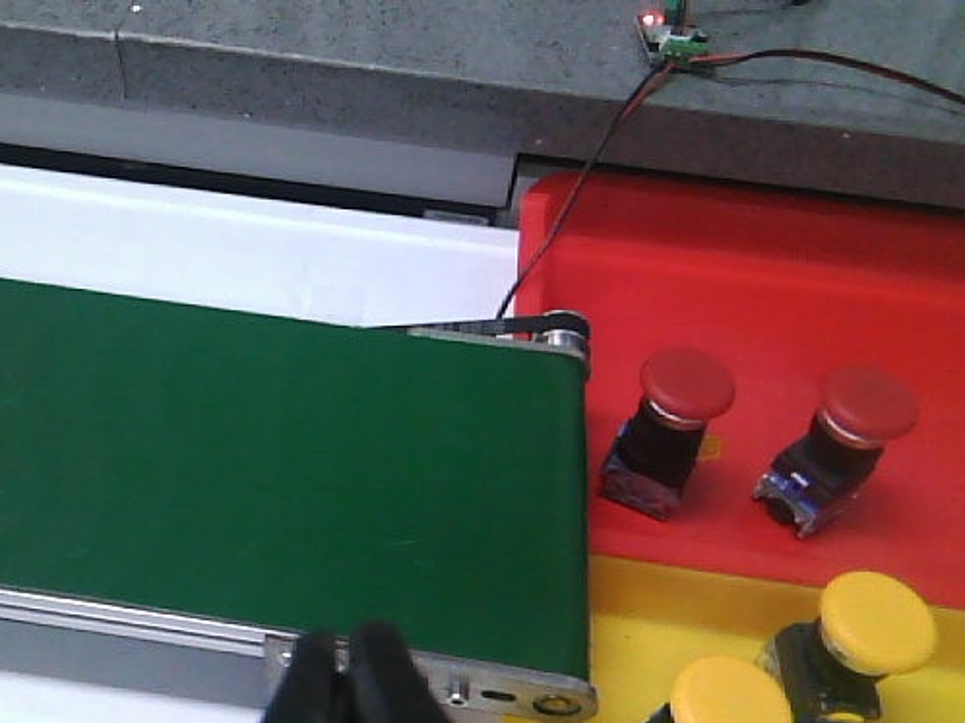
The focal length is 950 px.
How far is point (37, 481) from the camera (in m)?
0.359
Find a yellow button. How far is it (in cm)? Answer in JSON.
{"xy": [729, 708], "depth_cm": 30.1}
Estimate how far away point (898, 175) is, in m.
0.486
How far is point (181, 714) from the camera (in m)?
0.378
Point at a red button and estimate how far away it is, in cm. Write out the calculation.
Location: (686, 382)
Opposite edges: (646, 363), (729, 404)
Apparent span = sqrt((729 - 646)^2 + (404 - 363)^2) = 93 px
Actual span: about 3.6 cm
Depth = focal length * actual span / apparent span = 950 * 3.6 / 93 = 36.8 cm
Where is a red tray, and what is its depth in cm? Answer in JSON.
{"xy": [795, 285], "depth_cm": 53.7}
